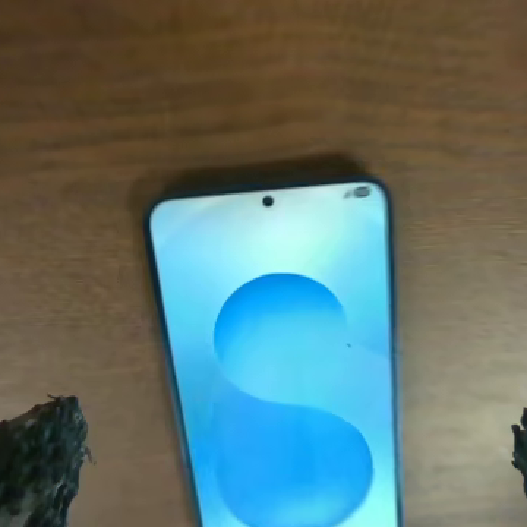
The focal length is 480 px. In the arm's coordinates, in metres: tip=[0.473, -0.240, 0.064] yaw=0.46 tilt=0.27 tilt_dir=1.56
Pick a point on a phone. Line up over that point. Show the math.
Phone: at (271, 261)
Going straight down, the gripper lands at: (283, 328)
Offset right in the image ≈ -0.004 m
Offset up in the image ≈ 0.022 m
Image right, in the arm's axes = (cos(yaw), sin(yaw)) = (cos(0.46), sin(0.46)) = (0.896, 0.444)
Image up, in the arm's axes = (-sin(yaw), cos(yaw)) = (-0.444, 0.896)
Move = offset right * image right + offset up * image up = -0.004 * (0.896, 0.444) + 0.022 * (-0.444, 0.896) = (-0.013, 0.018) m
New position = tip + move = (0.473, -0.240) + (-0.013, 0.018) = (0.460, -0.222) m
Distance to move = sqrt((-0.013)^2 + 0.018^2) = 0.022 m
Lined up before moving (within 0.02 m)? 0.022 >= 0.02, so no
